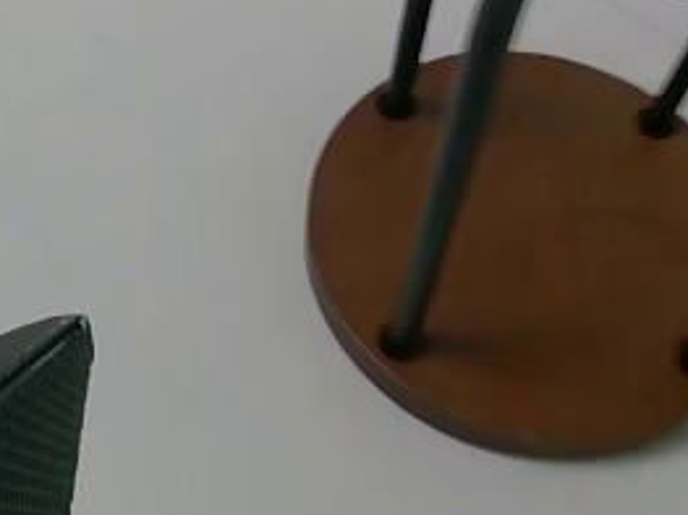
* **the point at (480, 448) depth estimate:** 22 cm
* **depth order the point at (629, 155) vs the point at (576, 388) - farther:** the point at (629, 155)
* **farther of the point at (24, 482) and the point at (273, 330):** the point at (273, 330)
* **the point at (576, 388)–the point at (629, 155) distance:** 7 cm
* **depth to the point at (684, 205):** 25 cm
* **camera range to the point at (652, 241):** 24 cm
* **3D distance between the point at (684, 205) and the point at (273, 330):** 10 cm
